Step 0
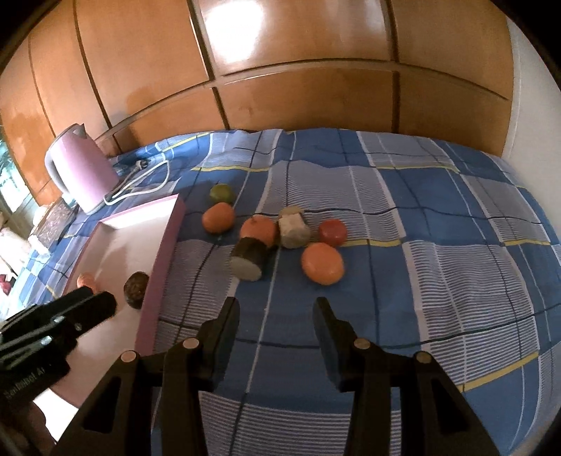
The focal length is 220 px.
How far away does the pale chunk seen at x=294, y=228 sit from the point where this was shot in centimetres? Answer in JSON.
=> {"estimate_cm": 20.6}
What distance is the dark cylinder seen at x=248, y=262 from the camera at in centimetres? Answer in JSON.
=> {"estimate_cm": 18.7}
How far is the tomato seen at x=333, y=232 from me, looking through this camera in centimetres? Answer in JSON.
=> {"estimate_cm": 20.6}
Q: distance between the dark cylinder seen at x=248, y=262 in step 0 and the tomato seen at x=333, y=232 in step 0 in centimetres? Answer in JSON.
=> {"estimate_cm": 8.7}
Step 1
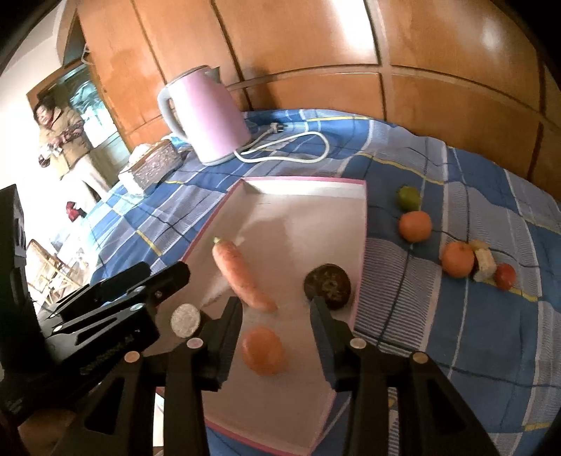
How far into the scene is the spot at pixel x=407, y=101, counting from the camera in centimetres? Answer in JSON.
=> {"estimate_cm": 31.4}
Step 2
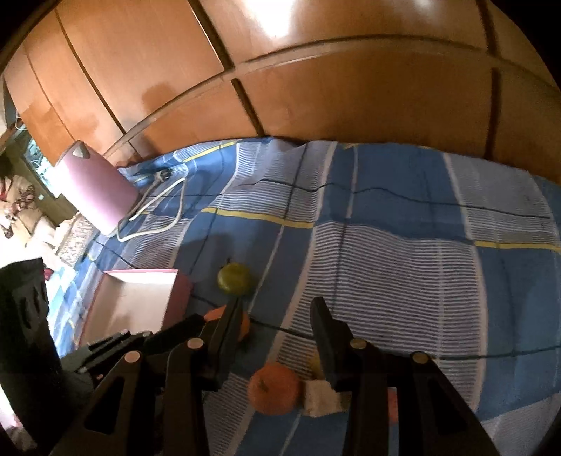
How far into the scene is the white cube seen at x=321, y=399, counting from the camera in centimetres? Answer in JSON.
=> {"estimate_cm": 10.6}
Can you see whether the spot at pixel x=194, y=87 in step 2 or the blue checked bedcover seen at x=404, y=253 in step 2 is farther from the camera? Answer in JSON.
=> {"estimate": "spot at pixel x=194, y=87 in step 2"}
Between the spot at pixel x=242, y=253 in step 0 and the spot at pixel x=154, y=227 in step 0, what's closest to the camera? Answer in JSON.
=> {"estimate": "spot at pixel x=242, y=253 in step 0"}
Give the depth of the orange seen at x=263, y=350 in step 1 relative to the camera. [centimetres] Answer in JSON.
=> {"estimate_cm": 14.3}
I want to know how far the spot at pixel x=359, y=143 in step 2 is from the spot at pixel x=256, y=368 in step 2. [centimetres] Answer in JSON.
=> {"estimate_cm": 30.4}
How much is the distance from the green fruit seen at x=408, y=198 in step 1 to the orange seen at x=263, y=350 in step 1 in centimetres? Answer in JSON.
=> {"estimate_cm": 23.9}
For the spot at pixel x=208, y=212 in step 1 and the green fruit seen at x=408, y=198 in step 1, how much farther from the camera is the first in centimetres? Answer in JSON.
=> {"estimate_cm": 10.8}
